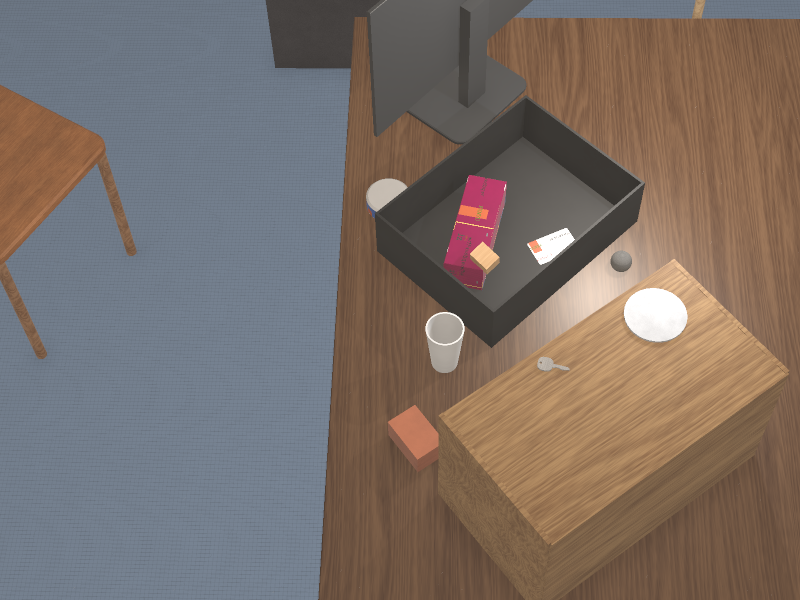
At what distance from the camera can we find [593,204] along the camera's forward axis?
8.755 ft

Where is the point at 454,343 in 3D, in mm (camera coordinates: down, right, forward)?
(75, 93, 2379)

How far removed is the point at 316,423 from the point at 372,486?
114.0 cm

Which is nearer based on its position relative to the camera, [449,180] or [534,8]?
[449,180]

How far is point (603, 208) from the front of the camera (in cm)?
266.3

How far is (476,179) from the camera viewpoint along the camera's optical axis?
8.610 ft

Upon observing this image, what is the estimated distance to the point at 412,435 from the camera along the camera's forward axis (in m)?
2.357

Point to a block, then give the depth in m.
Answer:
[484, 258], 2.491 m

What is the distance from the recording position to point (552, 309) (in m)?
2.545

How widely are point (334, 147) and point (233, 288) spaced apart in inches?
21.40

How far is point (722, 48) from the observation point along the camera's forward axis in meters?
2.882

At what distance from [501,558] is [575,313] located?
52.0 cm

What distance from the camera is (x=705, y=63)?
2.861 meters

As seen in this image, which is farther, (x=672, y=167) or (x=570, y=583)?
(x=672, y=167)

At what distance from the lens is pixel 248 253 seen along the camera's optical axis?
3776mm

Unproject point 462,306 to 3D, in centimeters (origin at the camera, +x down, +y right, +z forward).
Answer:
(1.2, 11.2, 248.6)

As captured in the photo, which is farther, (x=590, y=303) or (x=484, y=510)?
(x=590, y=303)

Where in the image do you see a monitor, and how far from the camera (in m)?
(430, 54), 2.601 m

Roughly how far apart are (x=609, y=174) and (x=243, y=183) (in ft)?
5.063
